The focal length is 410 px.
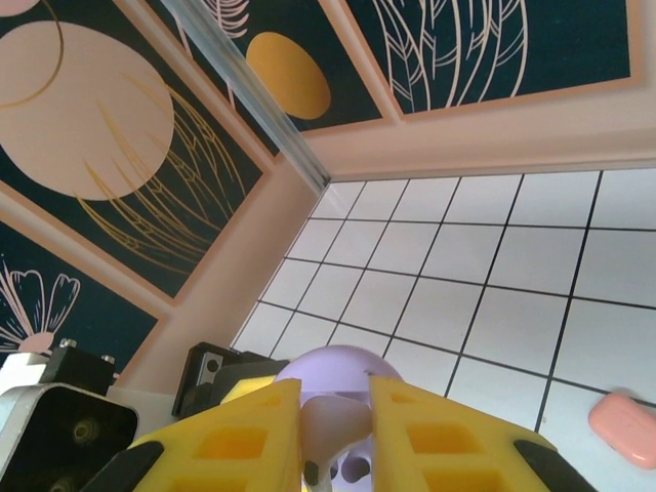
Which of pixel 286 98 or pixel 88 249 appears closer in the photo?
pixel 88 249

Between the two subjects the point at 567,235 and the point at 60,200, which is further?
the point at 60,200

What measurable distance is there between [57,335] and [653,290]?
76.5 cm

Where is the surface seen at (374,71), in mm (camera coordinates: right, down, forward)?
(73, -279, 629)

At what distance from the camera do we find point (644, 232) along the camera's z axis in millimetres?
460

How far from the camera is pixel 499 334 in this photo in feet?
1.573

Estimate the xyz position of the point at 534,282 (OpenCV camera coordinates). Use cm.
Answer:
(25.5, 4.0, 49.5)

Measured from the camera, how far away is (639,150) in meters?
0.522

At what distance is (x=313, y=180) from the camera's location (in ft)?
3.023

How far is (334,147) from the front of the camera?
83.5 cm

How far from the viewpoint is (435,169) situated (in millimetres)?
724

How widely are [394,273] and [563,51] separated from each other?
35.7 centimetres

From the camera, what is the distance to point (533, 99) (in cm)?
54.0

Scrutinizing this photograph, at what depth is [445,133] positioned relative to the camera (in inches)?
26.18

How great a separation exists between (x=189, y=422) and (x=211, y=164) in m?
0.733

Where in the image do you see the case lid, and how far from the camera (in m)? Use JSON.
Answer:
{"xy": [329, 366], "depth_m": 0.119}

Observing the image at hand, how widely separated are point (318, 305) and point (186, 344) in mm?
264

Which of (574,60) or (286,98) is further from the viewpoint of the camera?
(286,98)
